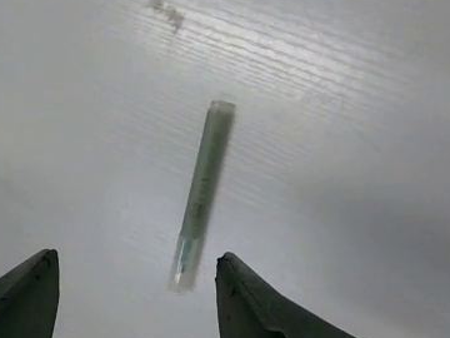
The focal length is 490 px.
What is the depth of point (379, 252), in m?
0.24
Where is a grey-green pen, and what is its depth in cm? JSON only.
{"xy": [199, 192], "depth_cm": 28.7}
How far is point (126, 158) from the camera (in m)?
0.31
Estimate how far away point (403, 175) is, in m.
0.23
